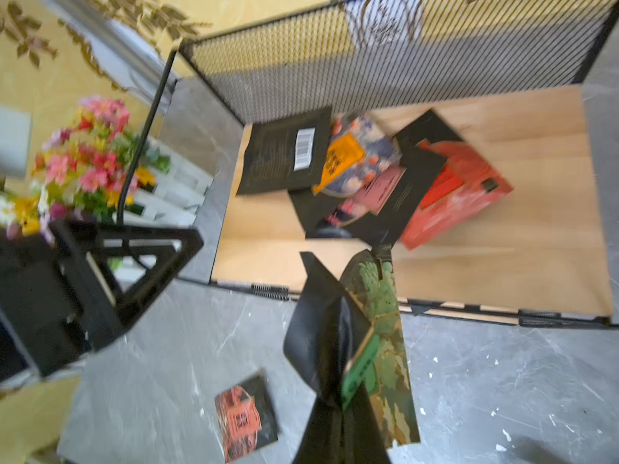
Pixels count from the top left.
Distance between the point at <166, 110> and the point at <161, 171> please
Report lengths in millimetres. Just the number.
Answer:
300
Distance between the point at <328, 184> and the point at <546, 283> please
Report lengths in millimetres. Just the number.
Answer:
160
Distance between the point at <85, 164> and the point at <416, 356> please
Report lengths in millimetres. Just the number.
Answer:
474
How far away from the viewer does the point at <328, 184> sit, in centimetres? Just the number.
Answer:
21.3
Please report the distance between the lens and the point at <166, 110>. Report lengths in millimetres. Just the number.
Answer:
653
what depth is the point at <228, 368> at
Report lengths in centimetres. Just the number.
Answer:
39.8
